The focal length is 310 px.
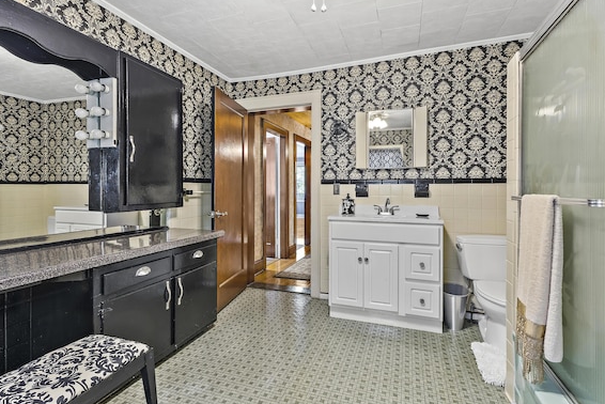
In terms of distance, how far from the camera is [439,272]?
2.46m

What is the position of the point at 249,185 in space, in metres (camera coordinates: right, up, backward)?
(-0.63, 0.20, -3.70)

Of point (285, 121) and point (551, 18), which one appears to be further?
point (285, 121)

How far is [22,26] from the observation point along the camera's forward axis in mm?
1542

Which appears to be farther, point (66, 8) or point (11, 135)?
point (66, 8)

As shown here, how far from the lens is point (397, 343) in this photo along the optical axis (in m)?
2.34

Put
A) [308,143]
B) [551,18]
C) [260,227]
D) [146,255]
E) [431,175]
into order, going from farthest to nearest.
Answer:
[308,143]
[260,227]
[431,175]
[146,255]
[551,18]

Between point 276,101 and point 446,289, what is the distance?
8.47ft

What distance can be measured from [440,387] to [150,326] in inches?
69.2

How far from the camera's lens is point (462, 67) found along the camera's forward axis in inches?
110

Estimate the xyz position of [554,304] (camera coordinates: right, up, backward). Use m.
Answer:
(0.85, -0.34, -1.05)

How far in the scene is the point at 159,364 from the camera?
2.04 meters

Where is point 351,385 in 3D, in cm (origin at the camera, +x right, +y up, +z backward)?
(29, -107, -183)

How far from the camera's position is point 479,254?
2.53 m

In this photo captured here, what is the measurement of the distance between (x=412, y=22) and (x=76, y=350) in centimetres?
292

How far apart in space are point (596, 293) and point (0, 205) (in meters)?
2.25

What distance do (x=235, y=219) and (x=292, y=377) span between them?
6.01 feet

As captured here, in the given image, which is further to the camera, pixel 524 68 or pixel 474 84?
pixel 474 84

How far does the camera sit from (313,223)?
3335mm

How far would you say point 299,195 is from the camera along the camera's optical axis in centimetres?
645

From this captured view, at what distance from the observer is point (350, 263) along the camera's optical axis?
2.73 metres

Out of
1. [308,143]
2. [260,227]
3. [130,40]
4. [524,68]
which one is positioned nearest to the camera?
[524,68]

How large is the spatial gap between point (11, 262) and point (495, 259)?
303cm
